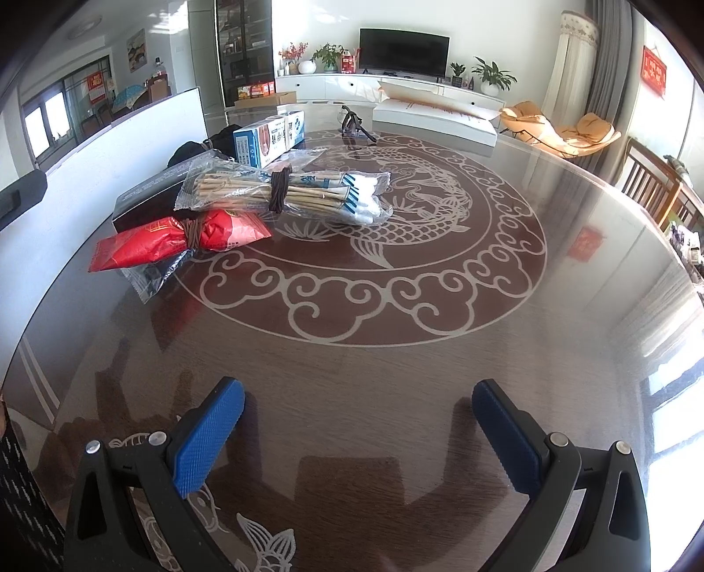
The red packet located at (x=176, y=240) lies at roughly 5.5 in from the camera.
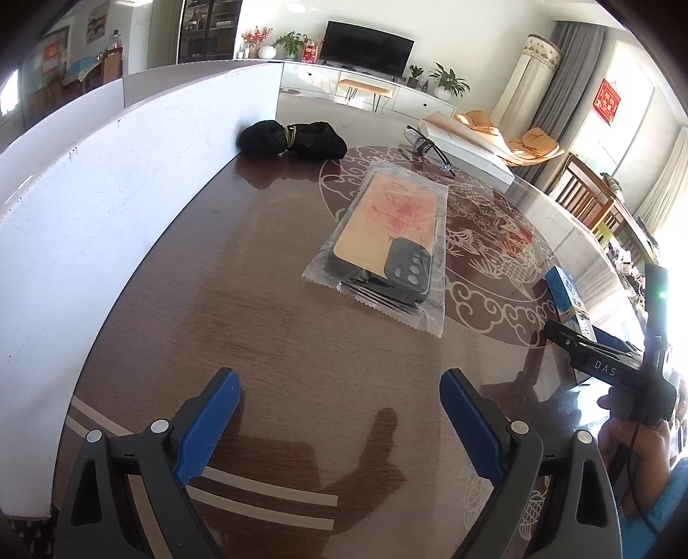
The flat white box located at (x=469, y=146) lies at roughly 16.5 in from the camera.
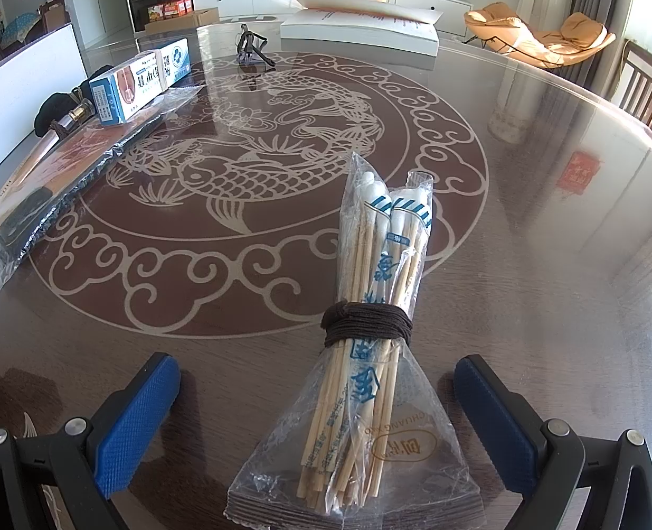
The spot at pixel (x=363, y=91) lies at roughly 10.0 in from the camera.
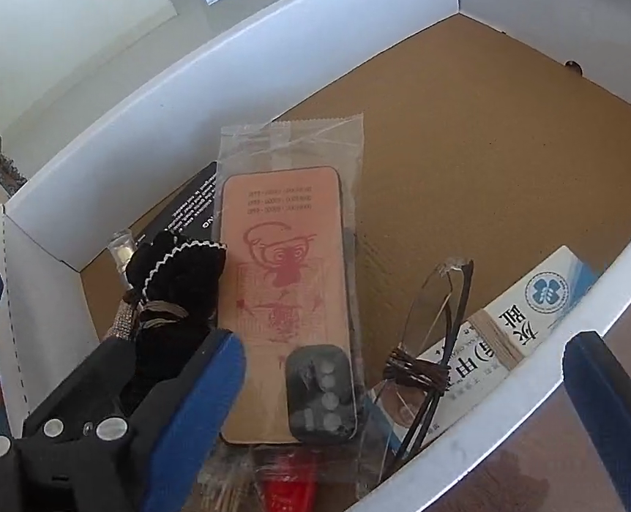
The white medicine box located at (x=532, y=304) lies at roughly 9.8 in from the camera.
